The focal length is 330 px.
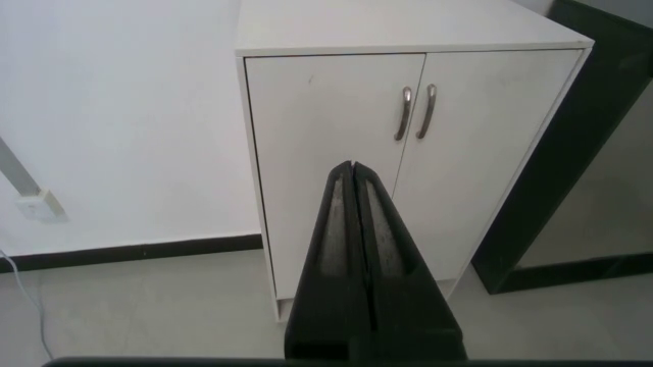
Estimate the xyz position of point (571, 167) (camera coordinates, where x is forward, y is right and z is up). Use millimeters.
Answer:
(683, 515, 40)

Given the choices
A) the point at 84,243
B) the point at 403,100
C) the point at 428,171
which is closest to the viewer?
the point at 403,100

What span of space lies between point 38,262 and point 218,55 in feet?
2.88

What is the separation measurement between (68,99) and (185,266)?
0.57 m

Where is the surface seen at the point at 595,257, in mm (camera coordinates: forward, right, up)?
(1008, 834, -218)

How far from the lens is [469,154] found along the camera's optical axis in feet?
1.94

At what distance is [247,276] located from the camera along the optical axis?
103.1 cm

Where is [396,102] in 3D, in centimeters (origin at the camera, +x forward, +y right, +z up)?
(49.0, 10.6, 12.5)

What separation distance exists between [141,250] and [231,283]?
0.974 ft

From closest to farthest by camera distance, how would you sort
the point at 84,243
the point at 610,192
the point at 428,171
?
1. the point at 428,171
2. the point at 610,192
3. the point at 84,243

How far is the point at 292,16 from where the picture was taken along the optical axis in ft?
1.58

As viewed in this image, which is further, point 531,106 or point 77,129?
point 77,129

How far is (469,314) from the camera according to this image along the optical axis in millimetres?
999

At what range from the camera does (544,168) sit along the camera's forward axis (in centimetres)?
75.4

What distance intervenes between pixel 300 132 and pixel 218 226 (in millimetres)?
630

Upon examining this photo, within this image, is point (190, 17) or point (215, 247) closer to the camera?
point (190, 17)

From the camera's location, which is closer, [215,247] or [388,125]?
[388,125]

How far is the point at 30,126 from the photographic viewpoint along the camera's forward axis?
2.349 ft

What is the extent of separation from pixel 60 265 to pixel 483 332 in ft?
4.24

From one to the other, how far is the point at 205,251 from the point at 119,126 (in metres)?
0.48

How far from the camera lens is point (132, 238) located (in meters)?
0.99

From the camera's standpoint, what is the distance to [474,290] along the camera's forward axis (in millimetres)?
1053

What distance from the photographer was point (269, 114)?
45.9 cm
